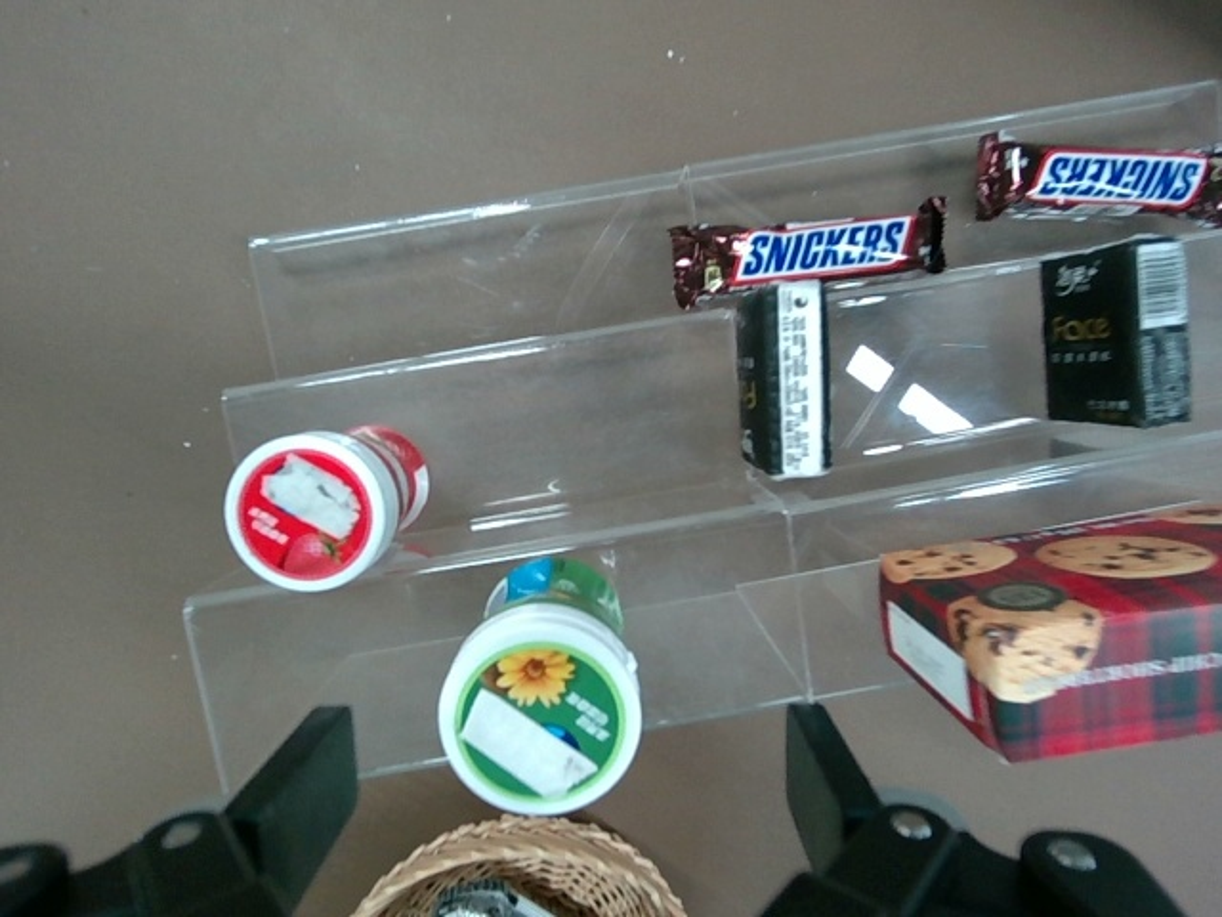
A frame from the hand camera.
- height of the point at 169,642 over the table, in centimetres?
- 0.0 cm.
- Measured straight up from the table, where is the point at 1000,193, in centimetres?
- 4.2 cm.
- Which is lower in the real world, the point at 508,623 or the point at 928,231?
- The point at 928,231.
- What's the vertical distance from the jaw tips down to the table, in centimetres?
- 27.3 cm.
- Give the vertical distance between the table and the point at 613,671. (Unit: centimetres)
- 23.2 cm.
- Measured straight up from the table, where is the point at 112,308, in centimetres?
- 0.0 cm.
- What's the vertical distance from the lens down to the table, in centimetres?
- 42.2 cm.
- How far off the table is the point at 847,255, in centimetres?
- 4.9 cm.
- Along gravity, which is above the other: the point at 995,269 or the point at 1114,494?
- The point at 1114,494.
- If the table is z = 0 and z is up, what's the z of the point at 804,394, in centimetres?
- 14.0 cm.
